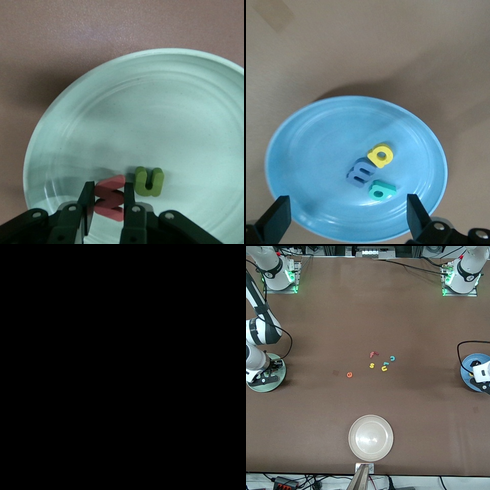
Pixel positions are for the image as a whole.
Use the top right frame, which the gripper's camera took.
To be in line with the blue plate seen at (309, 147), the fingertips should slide 4.9 cm left.
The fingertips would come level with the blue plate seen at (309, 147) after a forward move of 6.2 cm.
